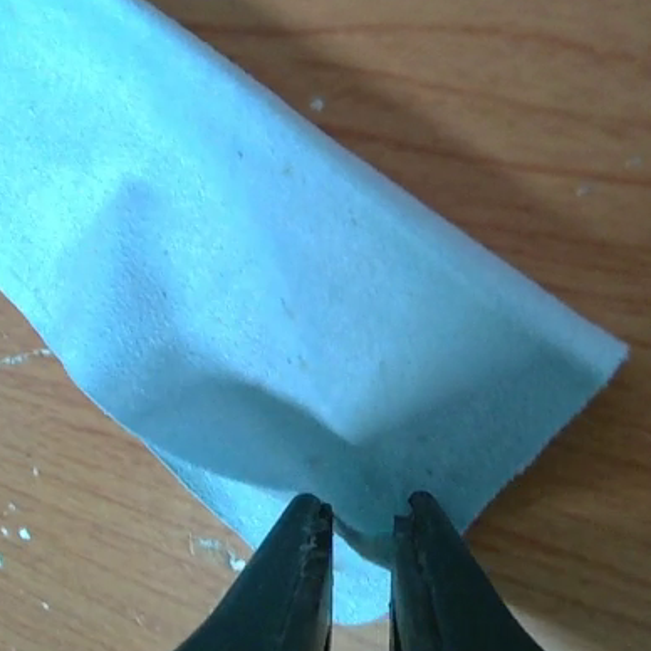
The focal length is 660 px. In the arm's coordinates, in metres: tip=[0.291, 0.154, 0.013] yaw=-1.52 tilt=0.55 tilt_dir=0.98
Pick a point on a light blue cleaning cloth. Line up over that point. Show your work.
Light blue cleaning cloth: at (294, 331)
Where the gripper would land: (370, 509)
Gap right in the image ≈ -0.012 m
Gap up in the image ≈ 0.027 m
Image right, in the arm's axes = (cos(yaw), sin(yaw)) = (cos(-1.52), sin(-1.52)) = (0.051, -0.999)
Image up, in the arm's axes = (-sin(yaw), cos(yaw)) = (0.999, 0.051)
Move = gap right × image right + gap up × image up = -0.012 × (0.051, -0.999) + 0.027 × (0.999, 0.051) = (0.026, 0.013) m
Target = tip + move = (0.291, 0.154) + (0.026, 0.013) = (0.317, 0.167) m
Distance to move = √(0.026² + 0.013²) = 0.029 m
Already lined up (within 0.02 m)? 0.029 ≥ 0.02, so no
